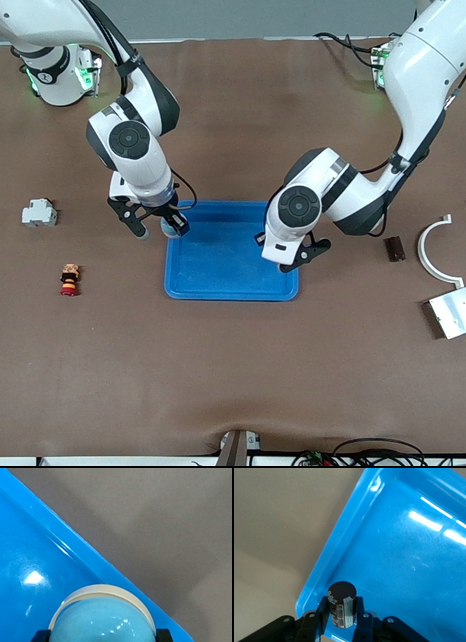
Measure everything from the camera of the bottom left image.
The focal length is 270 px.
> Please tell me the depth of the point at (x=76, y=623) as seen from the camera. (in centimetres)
Approx. 13.4 cm.
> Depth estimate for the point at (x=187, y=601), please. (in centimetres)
Approx. 24.3 cm.
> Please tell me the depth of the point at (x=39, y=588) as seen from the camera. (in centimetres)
Approx. 24.8 cm.
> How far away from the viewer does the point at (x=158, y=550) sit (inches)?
Approx. 9.3 in.
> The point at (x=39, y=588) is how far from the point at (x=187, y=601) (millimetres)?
Approx. 133 mm.
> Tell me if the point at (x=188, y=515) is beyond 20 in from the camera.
No.
